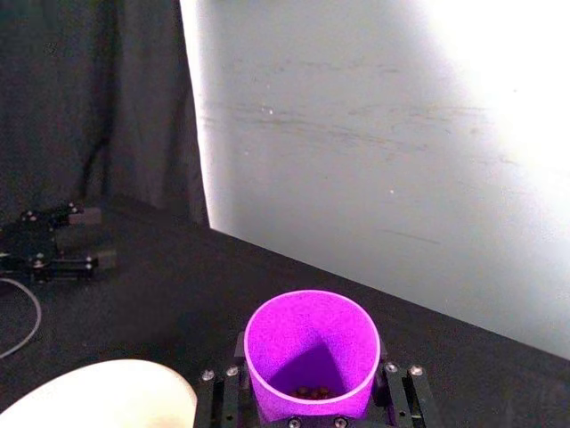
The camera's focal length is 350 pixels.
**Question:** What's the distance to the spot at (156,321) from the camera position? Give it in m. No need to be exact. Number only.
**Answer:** 0.42

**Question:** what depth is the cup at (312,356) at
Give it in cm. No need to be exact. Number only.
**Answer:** 17

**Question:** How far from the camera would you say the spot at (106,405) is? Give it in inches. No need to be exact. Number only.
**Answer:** 10

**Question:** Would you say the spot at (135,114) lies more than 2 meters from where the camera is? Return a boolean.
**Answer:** False

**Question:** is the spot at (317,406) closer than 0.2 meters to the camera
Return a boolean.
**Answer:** True

